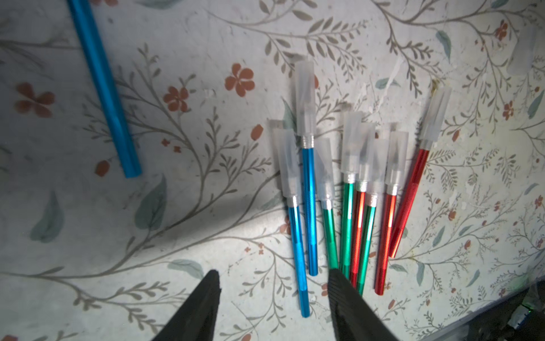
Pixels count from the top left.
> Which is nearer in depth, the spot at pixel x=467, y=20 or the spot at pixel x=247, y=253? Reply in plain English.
Looks like the spot at pixel x=247, y=253.
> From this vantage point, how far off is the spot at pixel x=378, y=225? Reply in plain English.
169 millimeters.
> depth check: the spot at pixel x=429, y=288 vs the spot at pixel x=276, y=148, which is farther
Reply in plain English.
It's the spot at pixel x=429, y=288.
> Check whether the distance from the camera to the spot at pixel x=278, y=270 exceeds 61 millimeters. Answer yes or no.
Yes.
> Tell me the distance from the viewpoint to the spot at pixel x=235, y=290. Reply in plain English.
Its depth is about 135 millimeters.
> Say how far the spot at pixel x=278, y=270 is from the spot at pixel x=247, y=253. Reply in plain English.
Close to 30 millimeters.
